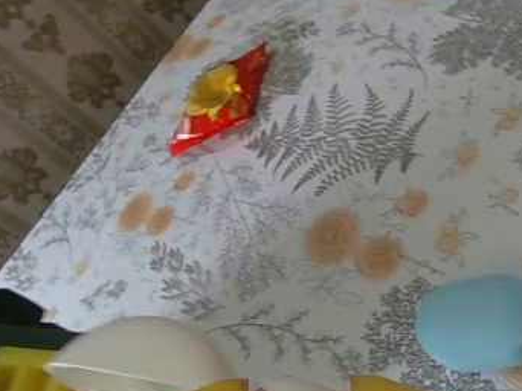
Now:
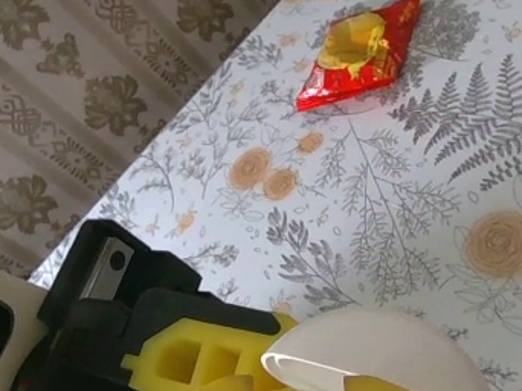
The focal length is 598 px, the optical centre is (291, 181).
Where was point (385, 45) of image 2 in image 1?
[237, 89]
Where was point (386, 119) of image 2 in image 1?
[244, 151]
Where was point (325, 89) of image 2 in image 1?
[192, 133]
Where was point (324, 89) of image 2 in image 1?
[191, 133]
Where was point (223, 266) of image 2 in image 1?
[114, 299]
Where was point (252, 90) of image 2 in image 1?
[136, 145]
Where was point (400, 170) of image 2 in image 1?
[255, 191]
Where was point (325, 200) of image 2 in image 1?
[197, 227]
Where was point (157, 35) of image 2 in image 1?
[50, 108]
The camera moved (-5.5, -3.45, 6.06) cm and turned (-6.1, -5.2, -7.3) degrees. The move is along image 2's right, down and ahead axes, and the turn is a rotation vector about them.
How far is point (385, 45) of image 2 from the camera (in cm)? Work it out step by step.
Match in image 1: (237, 89)
Lens distortion: small
Corrected for the turn = (237, 89) rotated by (6.1, 5.2, 7.3) degrees = (307, 20)
Disparity in x = 307 - 385 = -78 px
Pixels from centre = 307 - 291 = 16 px
Depth = (focal length × move right - pixels from centre × move ahead) / disparity = (598 × (-5.5) - 16 × 6.06) / (-78) = (-3289 - 96.96) / (-78) = -3385.96 / (-78) = 43.4 cm
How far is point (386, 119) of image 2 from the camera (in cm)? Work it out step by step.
Match in image 1: (244, 151)
Lens distortion: small
Corrected for the turn = (244, 151) rotated by (6.1, 5.2, 7.3) degrees = (306, 85)
Disparity in x = 306 - 386 = -80 px
Pixels from centre = 306 - 291 = 15 px
Depth = (focal length × move right - pixels from centre × move ahead) / disparity = (598 × (-5.5) - 15 × 6.06) / (-80) = (-3289 - 90.9) / (-80) = -3379.9 / (-80) = 42.2 cm
